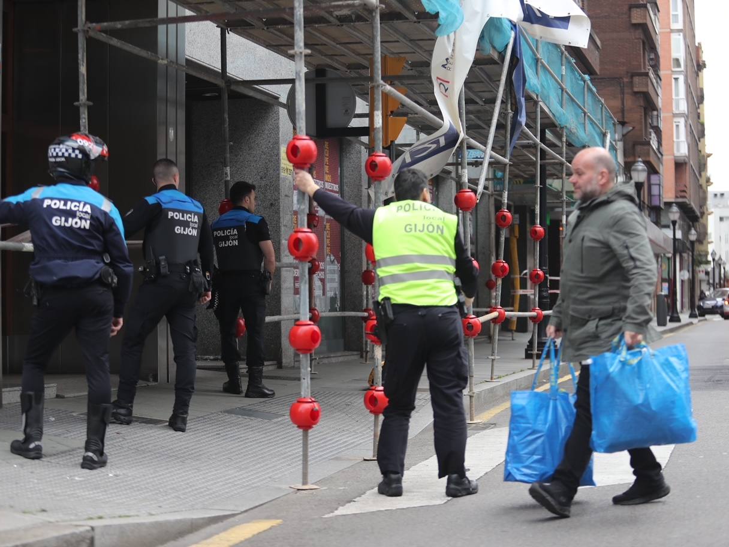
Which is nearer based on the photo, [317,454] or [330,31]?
[317,454]

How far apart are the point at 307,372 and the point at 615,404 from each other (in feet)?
6.55

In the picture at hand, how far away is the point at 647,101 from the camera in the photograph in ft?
185

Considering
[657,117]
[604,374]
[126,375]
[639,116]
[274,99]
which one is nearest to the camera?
[604,374]

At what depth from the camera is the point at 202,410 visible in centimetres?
858

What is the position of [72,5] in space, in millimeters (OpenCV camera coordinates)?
(-2714, -2486, 9888)

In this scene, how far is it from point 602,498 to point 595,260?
4.37 ft

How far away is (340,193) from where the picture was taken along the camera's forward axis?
15.3 meters

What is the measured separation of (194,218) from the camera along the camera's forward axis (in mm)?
7712

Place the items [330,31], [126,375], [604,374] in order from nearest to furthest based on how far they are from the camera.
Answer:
[604,374] → [126,375] → [330,31]

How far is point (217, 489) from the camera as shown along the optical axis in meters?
6.16

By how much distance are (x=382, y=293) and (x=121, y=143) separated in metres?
4.80

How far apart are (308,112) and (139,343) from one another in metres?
4.44

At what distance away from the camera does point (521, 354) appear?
16.8 metres

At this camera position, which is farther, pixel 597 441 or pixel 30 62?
pixel 30 62

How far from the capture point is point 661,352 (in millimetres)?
5207

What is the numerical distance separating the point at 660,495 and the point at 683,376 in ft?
2.40

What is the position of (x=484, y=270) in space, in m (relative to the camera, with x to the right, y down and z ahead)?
(2.51, -0.06, 22.45)

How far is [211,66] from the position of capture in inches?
442

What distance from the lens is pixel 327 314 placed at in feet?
37.6

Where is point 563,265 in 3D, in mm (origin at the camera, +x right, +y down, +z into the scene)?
(1065, -43, 5748)

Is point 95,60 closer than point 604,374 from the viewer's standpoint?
No

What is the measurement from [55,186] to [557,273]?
23.1m
